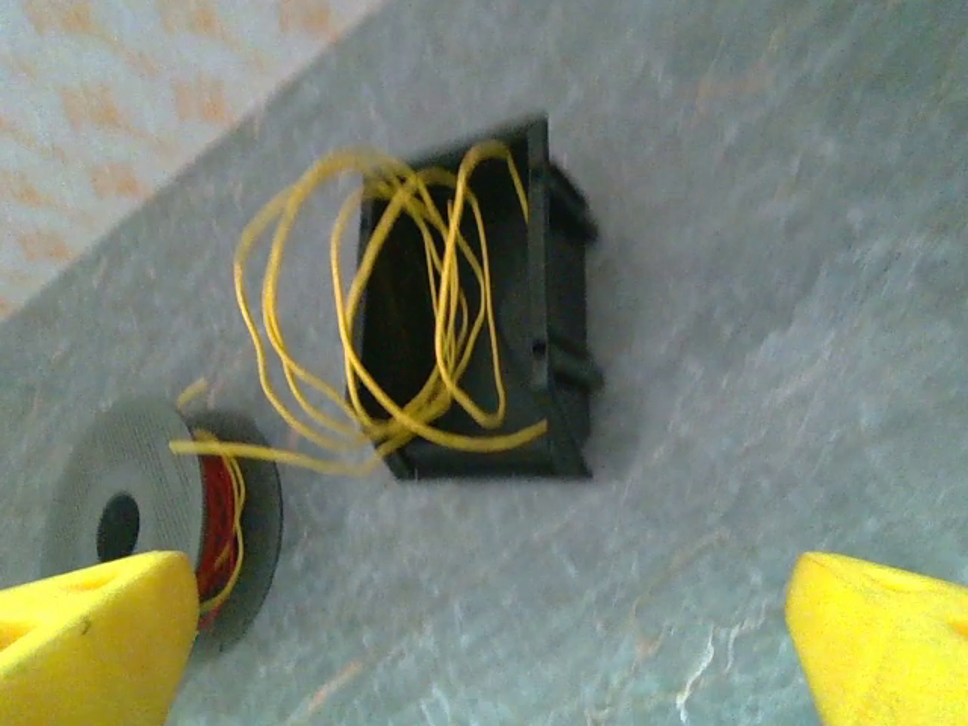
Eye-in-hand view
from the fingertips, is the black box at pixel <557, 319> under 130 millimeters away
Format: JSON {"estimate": false}
